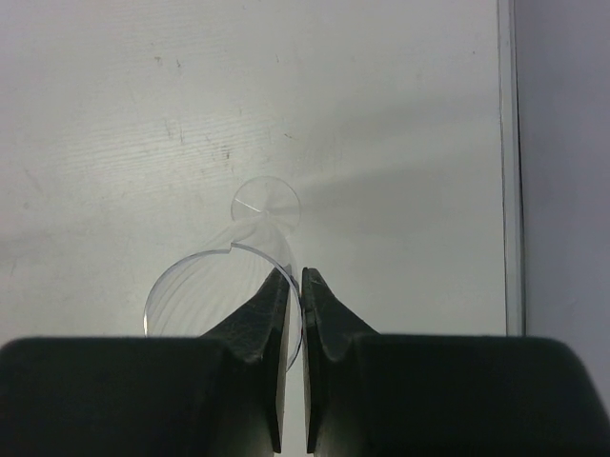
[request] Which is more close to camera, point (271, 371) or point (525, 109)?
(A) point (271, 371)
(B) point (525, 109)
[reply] A
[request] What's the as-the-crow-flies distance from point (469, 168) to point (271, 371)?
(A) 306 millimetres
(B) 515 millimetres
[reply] A
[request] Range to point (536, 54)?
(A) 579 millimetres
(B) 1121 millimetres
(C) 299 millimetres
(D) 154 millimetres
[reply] C
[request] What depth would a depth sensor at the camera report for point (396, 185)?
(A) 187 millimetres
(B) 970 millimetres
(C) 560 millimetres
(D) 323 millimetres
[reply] D
